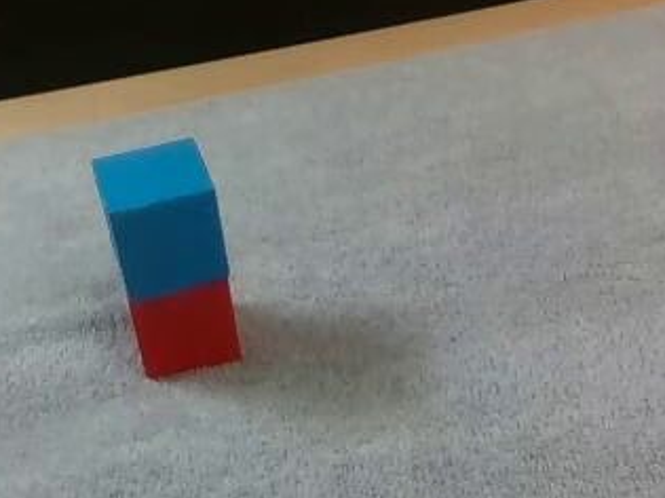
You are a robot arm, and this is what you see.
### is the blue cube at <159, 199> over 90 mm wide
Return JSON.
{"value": false}

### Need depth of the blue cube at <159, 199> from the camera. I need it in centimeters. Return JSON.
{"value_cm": 45.6}

